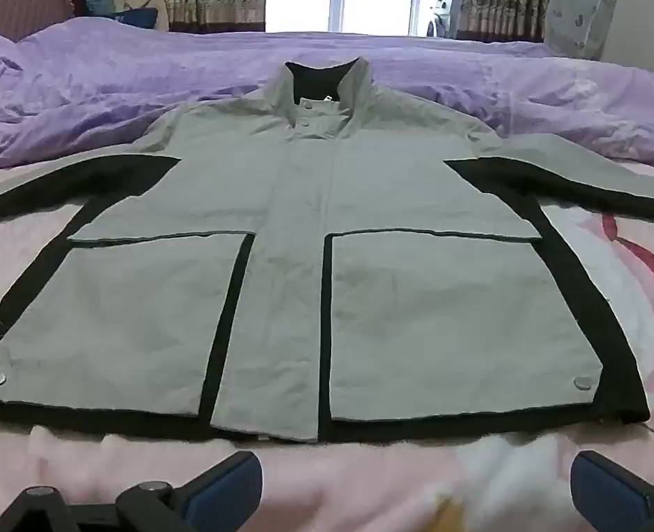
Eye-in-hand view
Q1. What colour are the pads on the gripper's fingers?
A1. The pads on the gripper's fingers are dark blue.

Q2. What's the additional depth of the spot at pixel [632, 82] compared with the spot at pixel [286, 500]?
A2. 27.6 in

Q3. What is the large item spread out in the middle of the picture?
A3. It is a jacket laid out flat.

Q4. How far apart, point to point, are the jacket near [301, 279] and the purple duvet near [588, 97]?
A4. 31.4 in

Q5. How far away does the purple duvet near [588, 97] sit from the point where this was shot?
A5. 36.0 in

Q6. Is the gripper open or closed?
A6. The gripper is open, with its two fingers wide apart.

